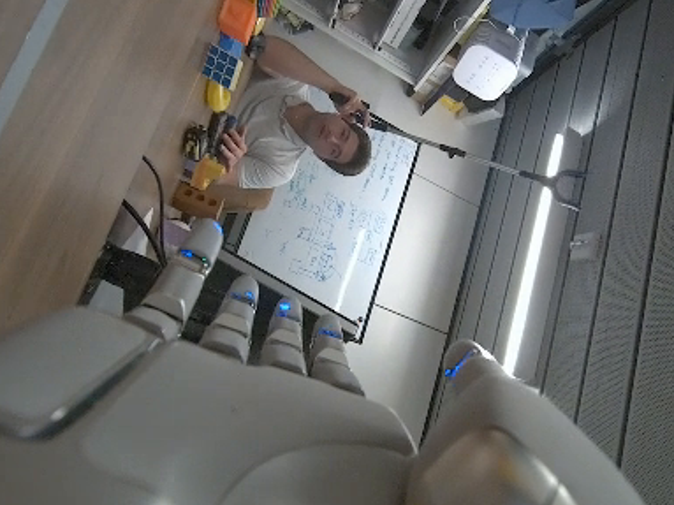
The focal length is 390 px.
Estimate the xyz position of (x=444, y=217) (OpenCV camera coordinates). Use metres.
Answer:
(0.743, -0.219, 2.634)

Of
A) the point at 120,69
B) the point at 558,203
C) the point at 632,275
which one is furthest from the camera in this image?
the point at 558,203

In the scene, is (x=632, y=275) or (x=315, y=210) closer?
(x=632, y=275)

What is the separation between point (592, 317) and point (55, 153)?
1880 millimetres

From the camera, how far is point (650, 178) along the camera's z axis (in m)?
1.569

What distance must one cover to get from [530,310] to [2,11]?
2.010 meters

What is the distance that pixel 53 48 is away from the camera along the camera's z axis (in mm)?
292

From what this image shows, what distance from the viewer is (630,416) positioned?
131.3 centimetres

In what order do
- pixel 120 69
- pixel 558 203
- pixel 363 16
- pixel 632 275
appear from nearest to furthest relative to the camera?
pixel 120 69 < pixel 632 275 < pixel 558 203 < pixel 363 16

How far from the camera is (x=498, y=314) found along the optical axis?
2155mm

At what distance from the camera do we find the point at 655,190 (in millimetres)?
1528

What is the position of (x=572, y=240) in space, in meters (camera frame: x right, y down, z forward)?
(1.156, -0.054, 1.831)

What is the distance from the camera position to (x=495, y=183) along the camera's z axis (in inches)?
104.26

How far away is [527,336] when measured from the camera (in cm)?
182.0

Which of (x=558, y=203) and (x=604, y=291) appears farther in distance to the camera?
(x=558, y=203)

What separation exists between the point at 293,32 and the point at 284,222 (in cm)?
113.8

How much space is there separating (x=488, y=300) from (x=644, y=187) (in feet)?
3.144

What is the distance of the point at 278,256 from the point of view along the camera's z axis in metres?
2.049

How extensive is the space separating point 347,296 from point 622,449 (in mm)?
1345

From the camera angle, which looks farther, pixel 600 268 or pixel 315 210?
pixel 315 210

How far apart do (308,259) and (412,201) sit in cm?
88.8

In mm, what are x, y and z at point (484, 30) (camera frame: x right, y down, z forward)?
(758, -1037, 1986)

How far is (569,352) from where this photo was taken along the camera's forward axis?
1657 millimetres
